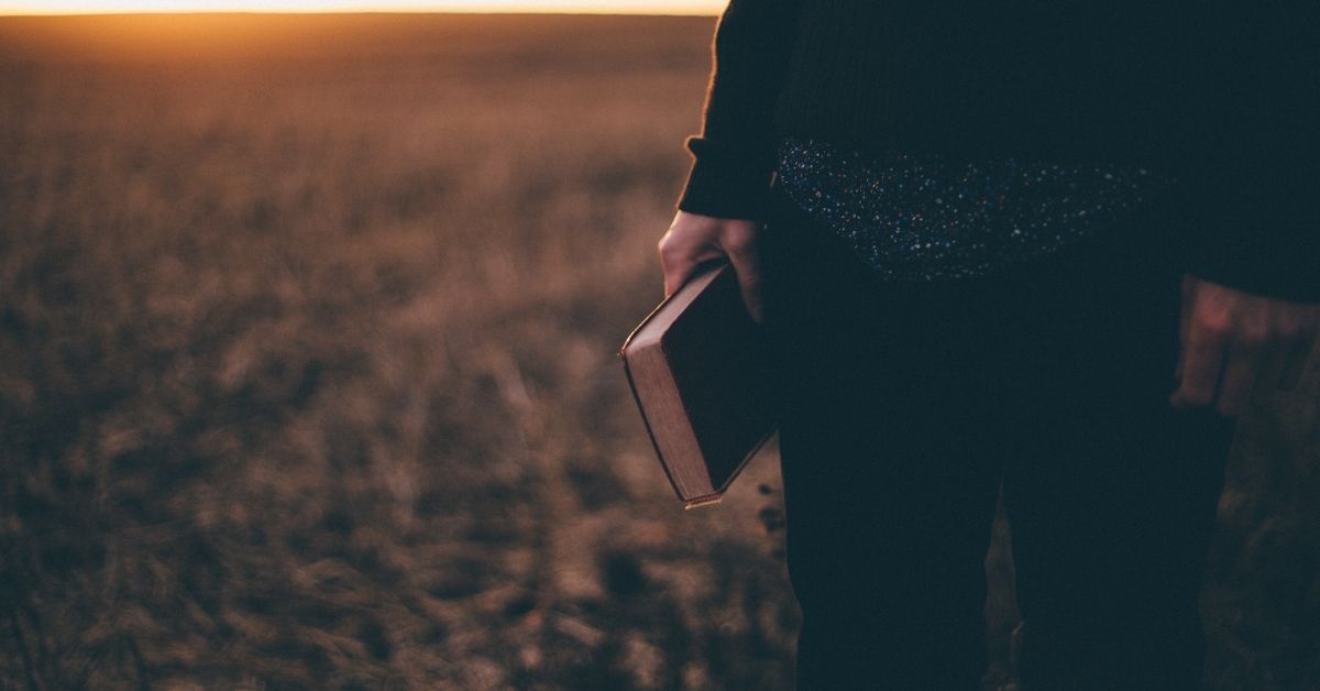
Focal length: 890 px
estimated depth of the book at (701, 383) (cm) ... 72.3
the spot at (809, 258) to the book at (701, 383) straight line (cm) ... 14.4
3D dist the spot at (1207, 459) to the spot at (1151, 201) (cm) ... 19.7
